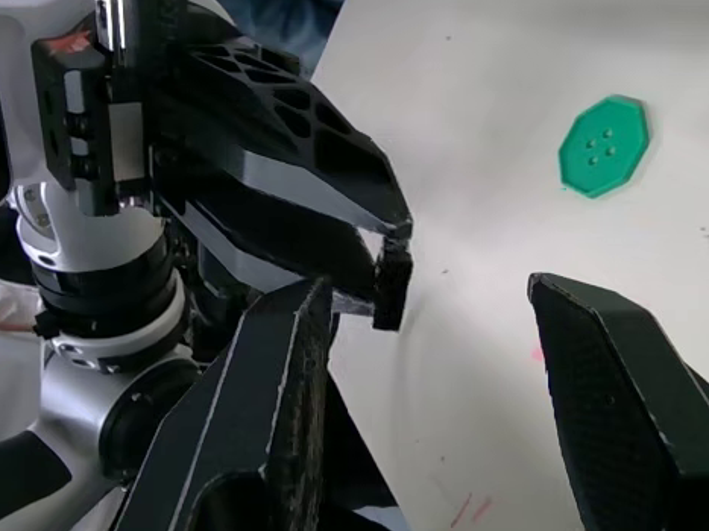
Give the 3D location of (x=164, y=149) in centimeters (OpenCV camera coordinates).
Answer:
(-4.5, -2.8, 14.3)

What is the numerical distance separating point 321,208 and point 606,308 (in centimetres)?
5.8

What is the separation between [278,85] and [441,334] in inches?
8.53

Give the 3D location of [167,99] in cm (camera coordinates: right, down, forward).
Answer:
(-4.2, -3.7, 13.5)

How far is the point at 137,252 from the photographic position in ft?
0.856

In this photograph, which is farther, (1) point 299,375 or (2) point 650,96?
(2) point 650,96

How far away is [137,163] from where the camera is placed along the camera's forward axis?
145mm

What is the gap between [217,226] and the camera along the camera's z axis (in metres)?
0.141

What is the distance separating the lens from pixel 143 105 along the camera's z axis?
138 millimetres

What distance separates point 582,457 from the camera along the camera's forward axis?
3.04 inches

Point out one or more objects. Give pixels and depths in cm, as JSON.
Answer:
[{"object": "green disc", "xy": [605, 143], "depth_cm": 25.3}]

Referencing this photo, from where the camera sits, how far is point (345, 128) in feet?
0.419

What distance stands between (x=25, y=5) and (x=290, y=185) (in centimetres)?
8.2

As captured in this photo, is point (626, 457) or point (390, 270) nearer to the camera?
point (626, 457)

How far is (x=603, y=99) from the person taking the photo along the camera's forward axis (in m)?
0.265

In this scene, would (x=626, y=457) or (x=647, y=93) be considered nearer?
(x=626, y=457)

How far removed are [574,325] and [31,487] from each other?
0.954ft

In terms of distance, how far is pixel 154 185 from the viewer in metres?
0.149
